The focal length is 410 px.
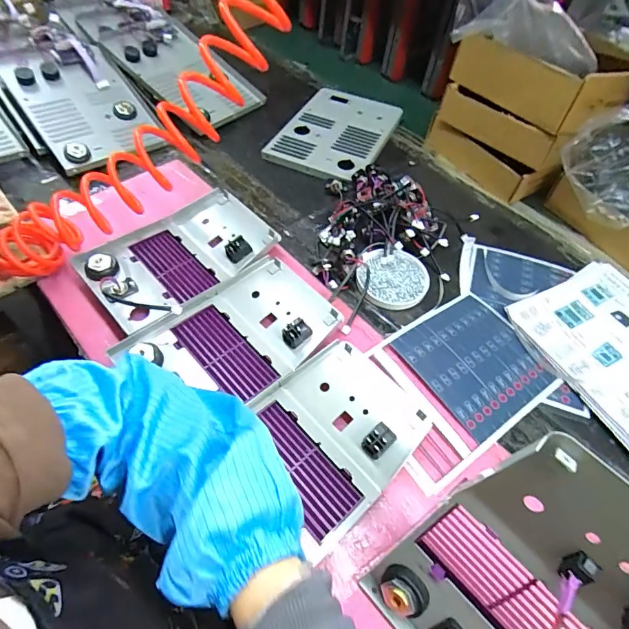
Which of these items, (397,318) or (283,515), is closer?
(283,515)

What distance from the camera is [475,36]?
0.655 metres

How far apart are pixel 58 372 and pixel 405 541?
0.954 ft

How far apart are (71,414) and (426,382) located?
1.168 ft

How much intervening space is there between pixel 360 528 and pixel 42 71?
0.933 meters

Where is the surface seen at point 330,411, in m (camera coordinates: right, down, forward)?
(0.017, 0.104, 0.434)

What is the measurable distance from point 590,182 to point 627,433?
1.226 feet

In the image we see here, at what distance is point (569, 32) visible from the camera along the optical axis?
1.965 ft

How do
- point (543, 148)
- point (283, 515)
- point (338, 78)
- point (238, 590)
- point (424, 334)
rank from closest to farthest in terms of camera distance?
1. point (238, 590)
2. point (283, 515)
3. point (424, 334)
4. point (543, 148)
5. point (338, 78)

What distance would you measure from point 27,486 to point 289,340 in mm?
283

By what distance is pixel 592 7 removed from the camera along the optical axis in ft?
2.911

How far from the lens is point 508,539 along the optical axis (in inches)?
10.84

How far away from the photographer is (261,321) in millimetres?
501

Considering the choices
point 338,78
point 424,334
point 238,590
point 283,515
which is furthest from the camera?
point 338,78

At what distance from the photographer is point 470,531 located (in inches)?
11.69

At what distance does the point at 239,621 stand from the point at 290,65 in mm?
1105

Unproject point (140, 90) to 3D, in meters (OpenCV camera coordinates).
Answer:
(-0.336, -0.433, 0.784)

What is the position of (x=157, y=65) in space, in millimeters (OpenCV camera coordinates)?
(-321, -509, 828)

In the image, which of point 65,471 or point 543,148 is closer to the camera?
point 65,471

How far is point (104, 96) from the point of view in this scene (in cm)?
77.2

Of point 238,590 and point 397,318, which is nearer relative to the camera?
point 238,590

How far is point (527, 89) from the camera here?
1.980 feet

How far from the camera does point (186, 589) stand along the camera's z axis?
24.1 cm
